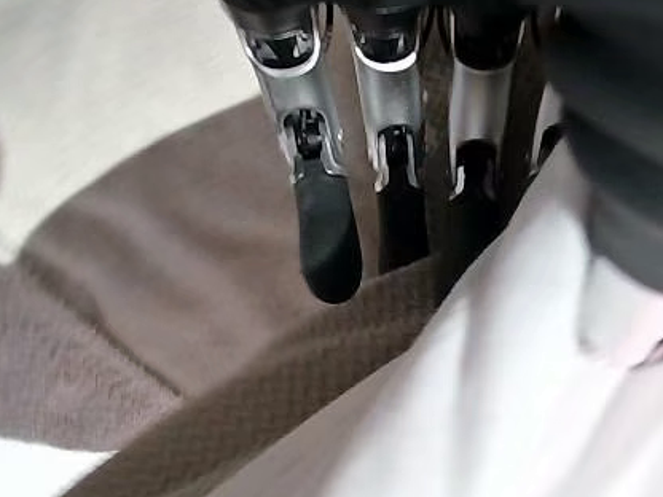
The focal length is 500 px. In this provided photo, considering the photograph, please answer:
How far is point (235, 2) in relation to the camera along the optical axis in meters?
0.096

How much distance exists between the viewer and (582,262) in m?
0.084

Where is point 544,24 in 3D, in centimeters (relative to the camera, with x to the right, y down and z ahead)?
(3.0, -3.2, 7.0)

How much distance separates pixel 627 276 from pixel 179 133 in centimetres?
30.6

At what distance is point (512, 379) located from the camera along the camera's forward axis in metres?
0.081

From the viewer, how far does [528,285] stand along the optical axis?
8.4cm

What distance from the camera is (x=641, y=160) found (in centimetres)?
6.3

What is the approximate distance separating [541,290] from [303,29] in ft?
0.249

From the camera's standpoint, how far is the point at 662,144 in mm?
58

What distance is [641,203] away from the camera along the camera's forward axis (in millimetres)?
64

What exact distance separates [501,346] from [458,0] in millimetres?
55

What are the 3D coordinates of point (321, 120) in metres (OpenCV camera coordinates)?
(-0.002, -0.034, 0.137)

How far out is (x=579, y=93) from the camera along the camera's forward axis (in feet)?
0.208

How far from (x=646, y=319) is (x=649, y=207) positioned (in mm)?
28

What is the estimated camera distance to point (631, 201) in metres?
0.065

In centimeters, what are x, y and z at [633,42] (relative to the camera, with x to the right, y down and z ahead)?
(3.4, -2.4, 5.4)
